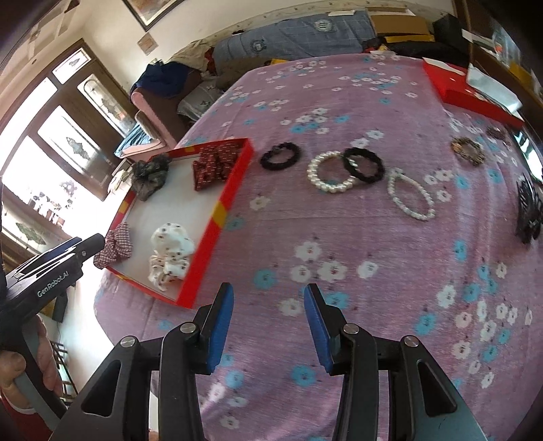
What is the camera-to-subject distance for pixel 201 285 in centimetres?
24.3

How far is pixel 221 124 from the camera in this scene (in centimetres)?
42.8

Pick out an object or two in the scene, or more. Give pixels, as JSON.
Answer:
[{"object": "black beaded ring", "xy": [363, 165]}, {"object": "white pearl bracelet", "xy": [331, 172]}]

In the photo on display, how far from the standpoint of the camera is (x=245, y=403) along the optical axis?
15.6 centimetres

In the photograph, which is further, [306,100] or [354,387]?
[306,100]

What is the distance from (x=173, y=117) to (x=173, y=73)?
436mm

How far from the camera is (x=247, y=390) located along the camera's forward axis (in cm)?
16.3

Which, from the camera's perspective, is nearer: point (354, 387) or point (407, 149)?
point (354, 387)

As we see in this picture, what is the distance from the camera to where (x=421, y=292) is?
0.151 metres

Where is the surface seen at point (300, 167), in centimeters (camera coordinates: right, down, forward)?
(4.4, -9.3, 27.7)

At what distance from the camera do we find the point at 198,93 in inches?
56.76

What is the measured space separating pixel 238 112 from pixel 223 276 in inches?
15.30

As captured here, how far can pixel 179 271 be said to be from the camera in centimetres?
22.4

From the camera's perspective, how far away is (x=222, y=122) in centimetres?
43.1

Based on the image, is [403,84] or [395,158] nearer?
[395,158]

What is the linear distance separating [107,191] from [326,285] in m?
3.777

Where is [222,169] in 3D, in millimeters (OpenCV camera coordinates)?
(-67, -95, 292)

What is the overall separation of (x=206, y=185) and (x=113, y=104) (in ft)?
12.301
